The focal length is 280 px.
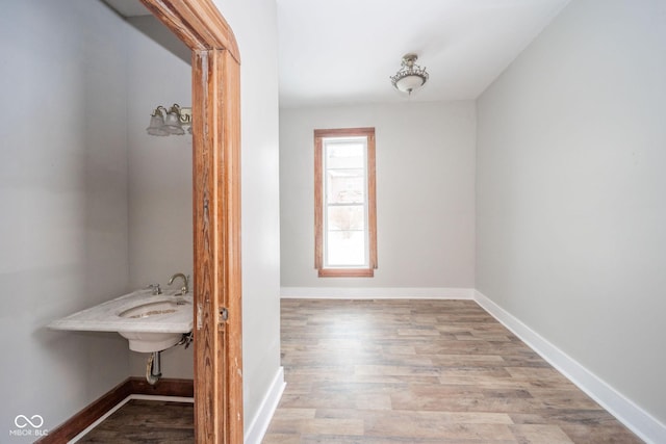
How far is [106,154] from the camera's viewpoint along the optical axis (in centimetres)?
176

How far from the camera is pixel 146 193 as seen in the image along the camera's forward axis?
1.90 metres

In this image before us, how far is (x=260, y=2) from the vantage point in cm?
160

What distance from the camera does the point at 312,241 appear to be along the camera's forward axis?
411 centimetres

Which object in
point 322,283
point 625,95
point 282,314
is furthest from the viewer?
point 322,283

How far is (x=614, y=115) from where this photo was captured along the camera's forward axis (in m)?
1.71

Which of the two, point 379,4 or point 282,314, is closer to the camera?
point 379,4

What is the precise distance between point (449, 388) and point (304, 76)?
10.7 ft

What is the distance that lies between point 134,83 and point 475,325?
12.0 feet

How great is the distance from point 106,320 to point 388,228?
10.7 feet

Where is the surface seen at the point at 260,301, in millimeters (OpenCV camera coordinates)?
(-401, 439, 1562)

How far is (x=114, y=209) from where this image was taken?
182cm

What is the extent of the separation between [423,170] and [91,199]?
11.7 ft

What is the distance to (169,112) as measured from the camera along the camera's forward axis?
1.73 meters

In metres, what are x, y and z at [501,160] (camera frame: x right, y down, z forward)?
(1.87, -0.68, 3.14)

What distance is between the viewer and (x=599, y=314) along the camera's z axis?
5.98ft

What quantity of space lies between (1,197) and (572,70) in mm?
3488

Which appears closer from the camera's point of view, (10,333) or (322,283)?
(10,333)

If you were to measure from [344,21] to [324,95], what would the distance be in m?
1.42

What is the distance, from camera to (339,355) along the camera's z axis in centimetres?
240

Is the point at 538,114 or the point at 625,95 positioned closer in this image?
the point at 625,95

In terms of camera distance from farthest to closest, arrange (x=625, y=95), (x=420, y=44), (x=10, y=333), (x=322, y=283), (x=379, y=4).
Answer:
(x=322, y=283)
(x=420, y=44)
(x=379, y=4)
(x=625, y=95)
(x=10, y=333)

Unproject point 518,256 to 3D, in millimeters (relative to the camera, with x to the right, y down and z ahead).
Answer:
(1838, 340, 2785)
